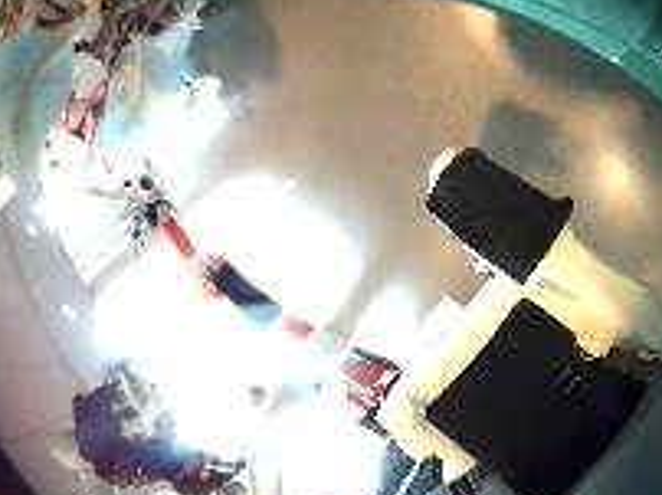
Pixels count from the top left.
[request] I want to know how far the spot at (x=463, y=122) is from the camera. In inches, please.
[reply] 3.0 inches
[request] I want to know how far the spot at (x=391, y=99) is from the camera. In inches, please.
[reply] 3.4 inches
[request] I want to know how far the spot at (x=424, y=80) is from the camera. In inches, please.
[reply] 2.9 inches
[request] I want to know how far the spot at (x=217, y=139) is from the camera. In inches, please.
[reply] 8.0 inches
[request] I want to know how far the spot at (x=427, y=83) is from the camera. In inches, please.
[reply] 2.9 inches
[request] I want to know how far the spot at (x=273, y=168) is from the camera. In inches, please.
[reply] 7.0 inches
